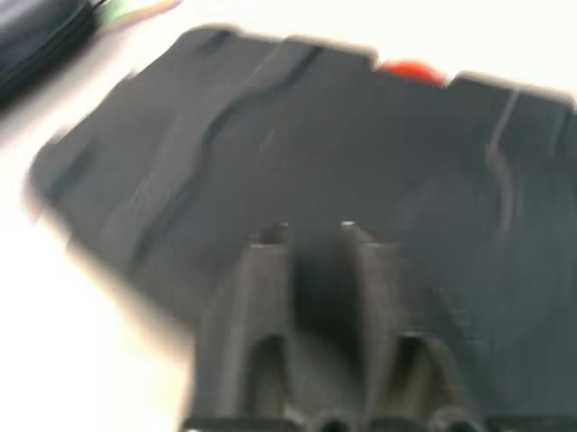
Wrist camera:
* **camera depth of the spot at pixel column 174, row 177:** 11.7 cm
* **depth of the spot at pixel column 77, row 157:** 13.1 cm
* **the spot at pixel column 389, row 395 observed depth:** 6.3 cm
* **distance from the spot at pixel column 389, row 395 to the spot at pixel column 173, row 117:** 11.7 cm
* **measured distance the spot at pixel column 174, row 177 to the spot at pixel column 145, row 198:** 1.1 cm
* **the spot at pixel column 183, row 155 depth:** 12.2 cm
